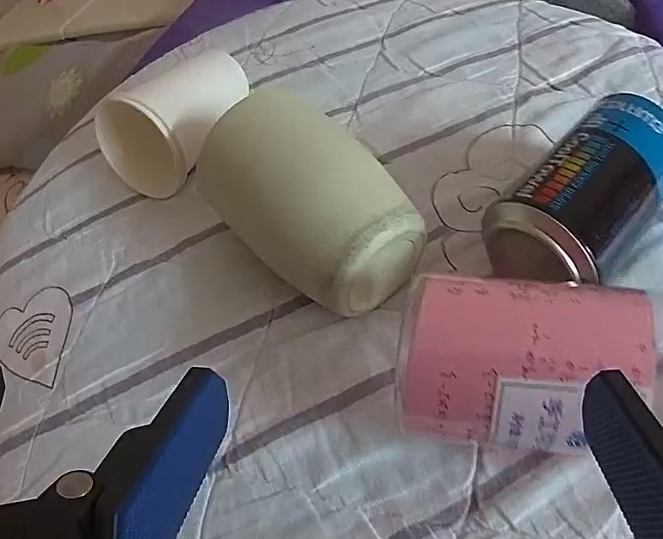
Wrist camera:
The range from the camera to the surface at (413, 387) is 18.0 cm.
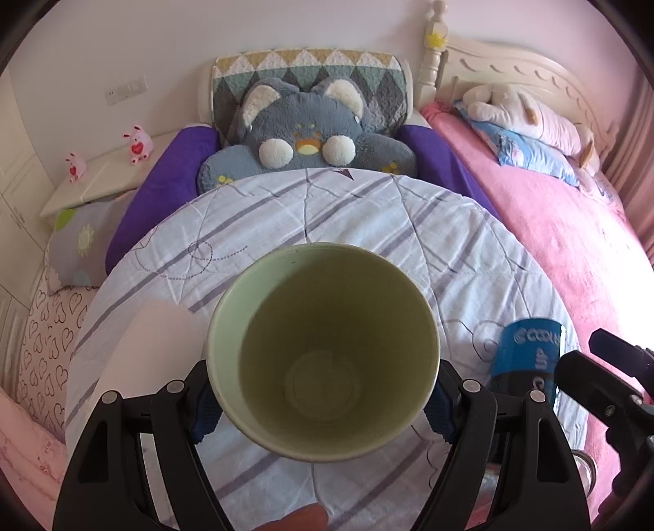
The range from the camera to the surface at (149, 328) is 12.5 cm.
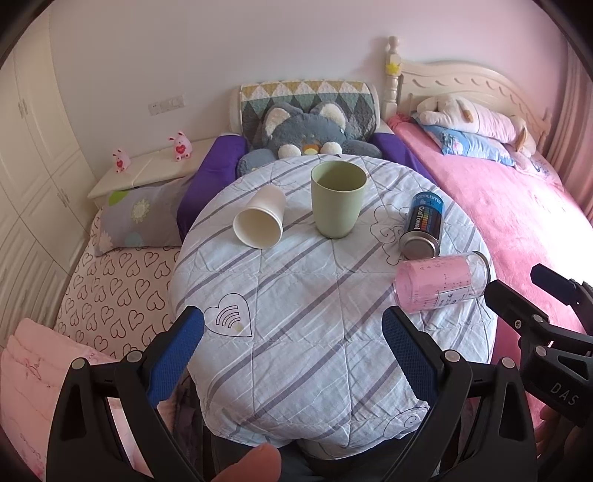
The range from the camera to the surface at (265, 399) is 21.1 cm.
